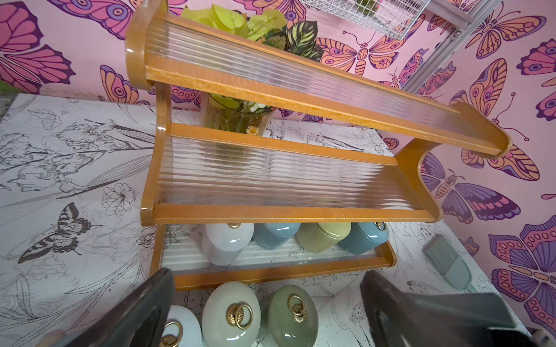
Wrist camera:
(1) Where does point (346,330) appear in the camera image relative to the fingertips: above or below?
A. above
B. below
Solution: B
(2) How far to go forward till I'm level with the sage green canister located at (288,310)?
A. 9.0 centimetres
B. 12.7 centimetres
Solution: A
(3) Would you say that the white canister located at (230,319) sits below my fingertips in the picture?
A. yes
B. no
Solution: A
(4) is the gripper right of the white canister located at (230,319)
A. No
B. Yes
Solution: B
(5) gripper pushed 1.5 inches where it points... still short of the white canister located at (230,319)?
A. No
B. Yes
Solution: B
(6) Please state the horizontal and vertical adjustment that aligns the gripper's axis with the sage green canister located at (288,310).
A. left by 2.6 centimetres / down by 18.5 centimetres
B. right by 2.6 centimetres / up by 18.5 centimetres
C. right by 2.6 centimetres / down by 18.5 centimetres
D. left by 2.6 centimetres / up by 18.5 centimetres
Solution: C
